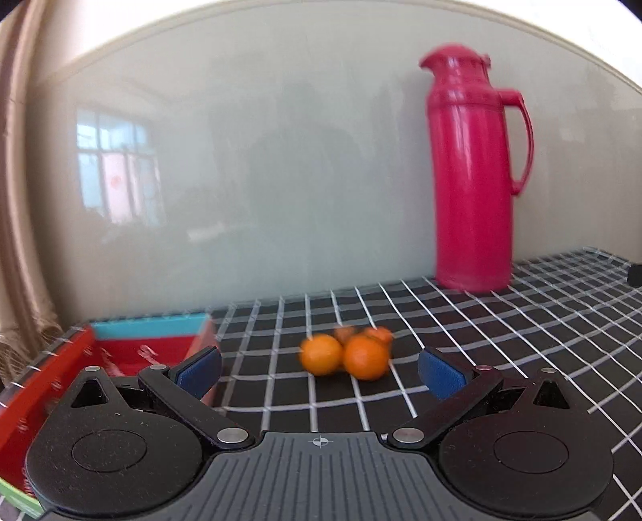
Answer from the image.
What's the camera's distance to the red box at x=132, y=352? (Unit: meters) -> 0.292 meters
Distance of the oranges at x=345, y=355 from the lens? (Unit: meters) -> 0.260 meters
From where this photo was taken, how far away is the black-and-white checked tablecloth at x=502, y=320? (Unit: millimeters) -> 318 millimeters
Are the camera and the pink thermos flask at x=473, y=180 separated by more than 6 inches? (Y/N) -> Y
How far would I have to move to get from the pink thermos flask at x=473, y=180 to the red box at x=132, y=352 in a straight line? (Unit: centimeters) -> 49.4 centimeters
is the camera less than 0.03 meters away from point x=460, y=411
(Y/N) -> N
